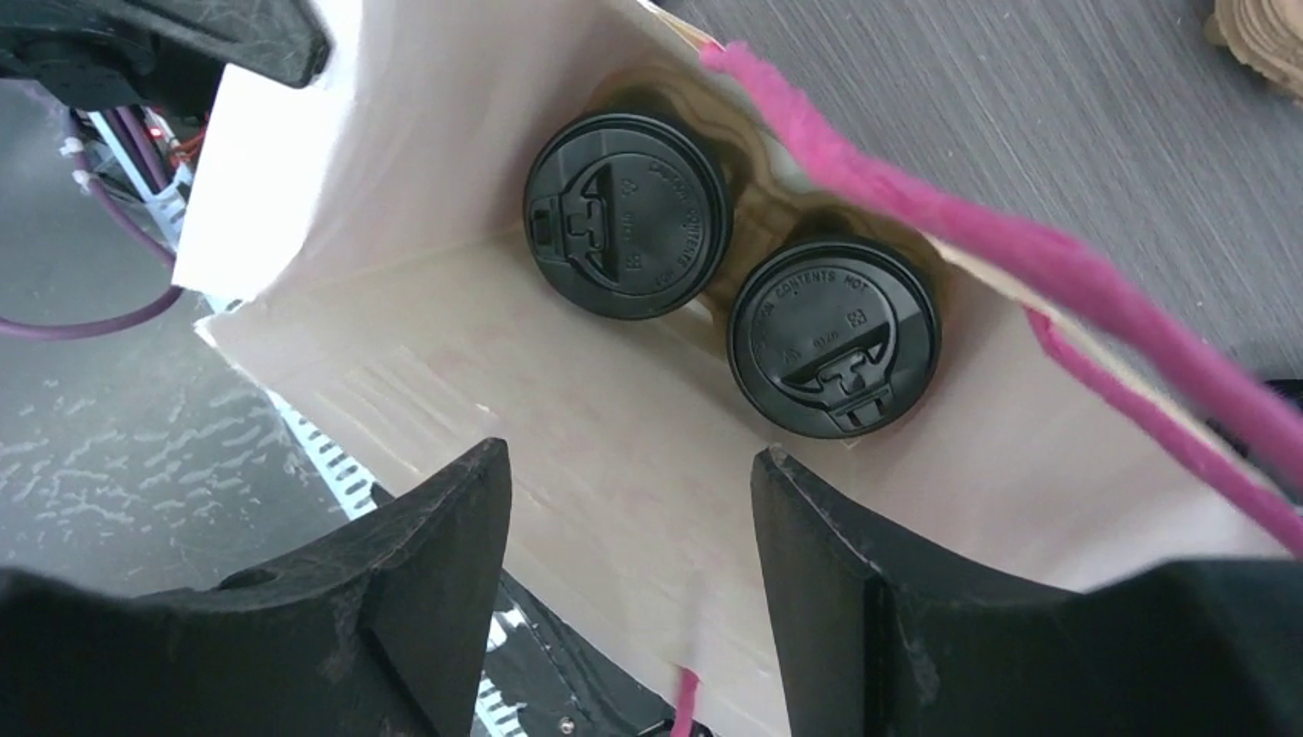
* **distant one of the paper bag, the black lid near (626, 192):** black lid
* **grip width for the black lid near (626, 192) (cm):** 8.7
* **point-to-point distance the paper bag near (449, 106)–the black lid near (626, 192) (cm):** 8.6
